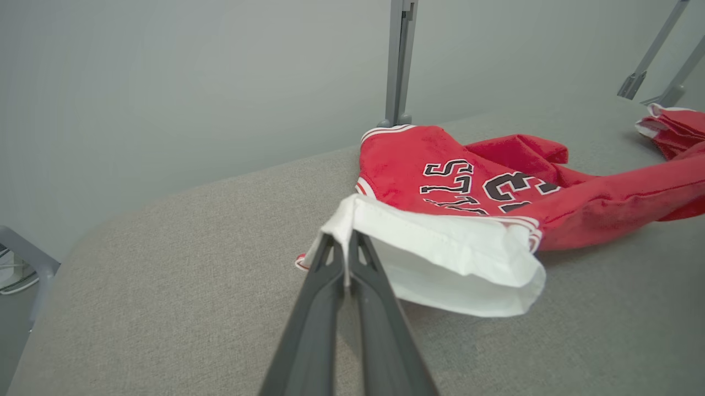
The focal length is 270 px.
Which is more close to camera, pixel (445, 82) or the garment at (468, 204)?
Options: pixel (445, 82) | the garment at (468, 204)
the garment at (468, 204)
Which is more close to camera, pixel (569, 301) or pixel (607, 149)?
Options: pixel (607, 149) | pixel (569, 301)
pixel (569, 301)
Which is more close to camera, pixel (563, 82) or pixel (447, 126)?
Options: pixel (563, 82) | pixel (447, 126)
pixel (447, 126)
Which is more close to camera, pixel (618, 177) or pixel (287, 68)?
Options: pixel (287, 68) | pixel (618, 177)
pixel (618, 177)
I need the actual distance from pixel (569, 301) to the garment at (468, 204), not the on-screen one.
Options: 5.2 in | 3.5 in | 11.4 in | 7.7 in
5.2 in
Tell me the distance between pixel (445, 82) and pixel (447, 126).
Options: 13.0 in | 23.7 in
13.0 in
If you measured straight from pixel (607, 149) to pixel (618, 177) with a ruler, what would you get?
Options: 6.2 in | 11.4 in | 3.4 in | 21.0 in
11.4 in
